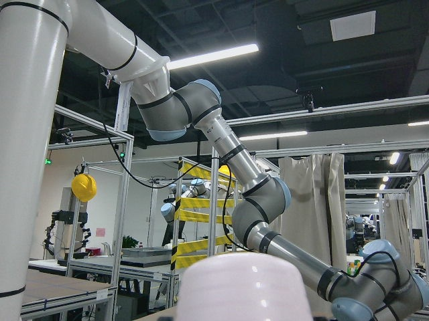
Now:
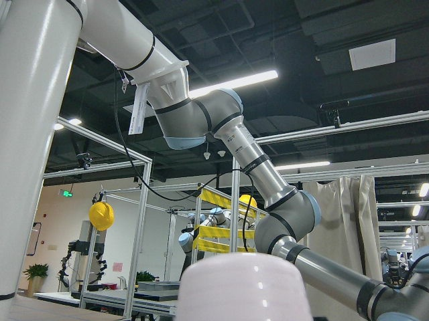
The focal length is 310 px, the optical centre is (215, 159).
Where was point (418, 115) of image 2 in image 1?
[386, 102]
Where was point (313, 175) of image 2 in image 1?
[288, 151]
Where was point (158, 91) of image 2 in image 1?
[141, 89]
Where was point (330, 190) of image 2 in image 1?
[303, 165]
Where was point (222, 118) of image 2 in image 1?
[202, 111]
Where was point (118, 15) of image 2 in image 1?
[101, 21]
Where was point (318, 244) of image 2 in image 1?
[290, 215]
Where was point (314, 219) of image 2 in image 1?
[284, 204]
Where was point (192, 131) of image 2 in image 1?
[174, 124]
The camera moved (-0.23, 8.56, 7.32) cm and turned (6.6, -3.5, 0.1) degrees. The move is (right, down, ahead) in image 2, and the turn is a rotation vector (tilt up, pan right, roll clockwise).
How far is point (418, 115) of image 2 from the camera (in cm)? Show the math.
Match in image 1: (386, 102)
Lens distortion: small
With the camera's turn undone = (386, 102) rotated by (-6.6, 3.5, -0.1) degrees = (409, 137)
Disparity in y = 137 − 115 = 22 px
Pixels from centre = 137 − 159 = -22 px
Depth = (focal length × move down − pixels from centre × move ahead) ÷ disparity = (310 × 8.56 − (-22) × 7.32) ÷ 22 = (2653.6 − (-161.04)) ÷ 22 = 2814.64 ÷ 22 = 127.9 cm
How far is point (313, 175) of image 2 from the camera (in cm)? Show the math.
Match in image 1: (288, 151)
Lens distortion: small
With the camera's turn undone = (288, 151) rotated by (-6.6, 3.5, -0.1) degrees = (309, 187)
Disparity in y = 187 − 175 = 12 px
Pixels from centre = 187 − 159 = 28 px
Depth = (focal length × move down − pixels from centre × move ahead) ÷ disparity = (310 × 8.56 − 28 × 7.32) ÷ 12 = (2653.6 − 204.96) ÷ 12 = 2448.64 ÷ 12 = 204.1 cm
